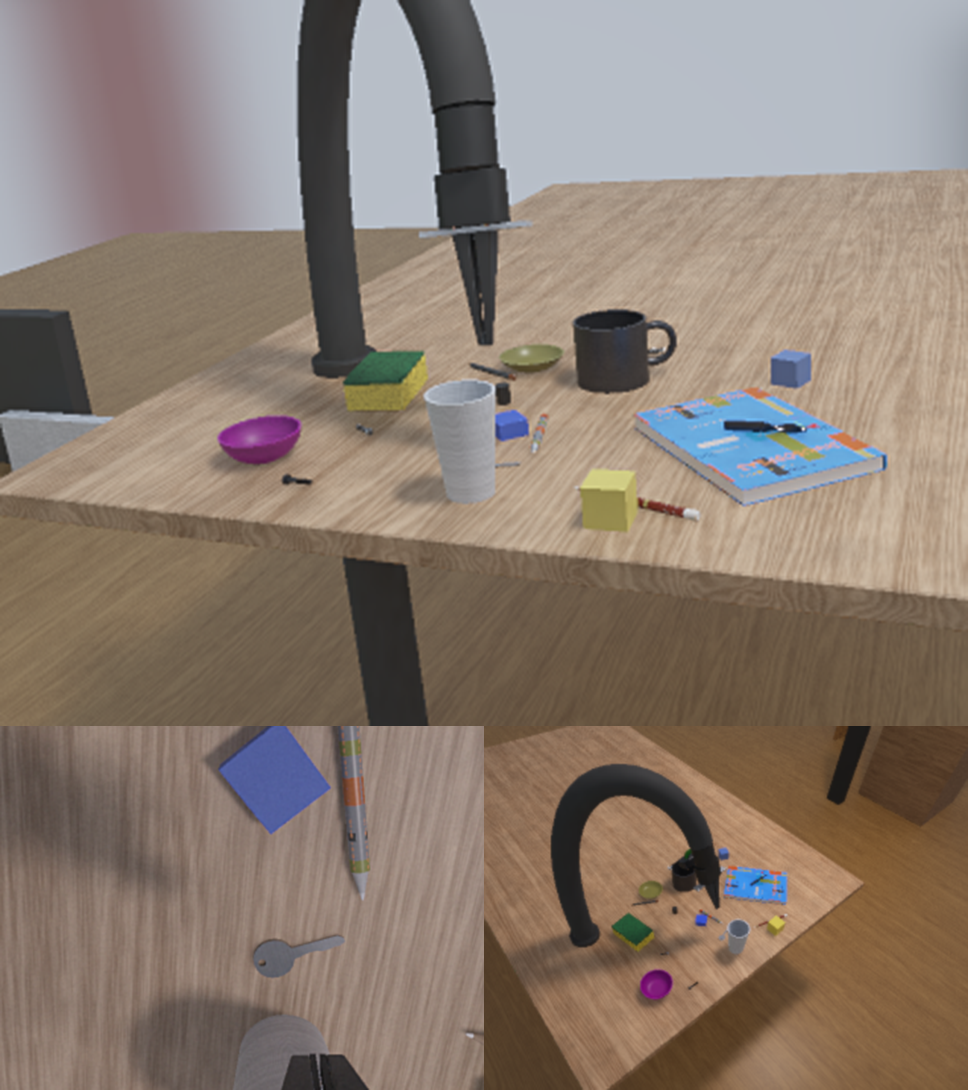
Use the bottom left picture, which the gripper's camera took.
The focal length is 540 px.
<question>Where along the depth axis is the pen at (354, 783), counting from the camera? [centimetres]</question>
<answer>Approximately 23.5 cm</answer>
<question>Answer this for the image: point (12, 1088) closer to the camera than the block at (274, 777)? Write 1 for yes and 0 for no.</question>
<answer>0</answer>
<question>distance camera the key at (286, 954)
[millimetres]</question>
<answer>Approximately 274 mm</answer>
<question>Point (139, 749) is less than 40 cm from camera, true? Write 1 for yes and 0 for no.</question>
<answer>1</answer>
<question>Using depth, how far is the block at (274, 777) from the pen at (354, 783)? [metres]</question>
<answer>Approximately 0.038 m</answer>
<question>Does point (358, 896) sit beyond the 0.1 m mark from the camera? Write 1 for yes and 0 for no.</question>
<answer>1</answer>
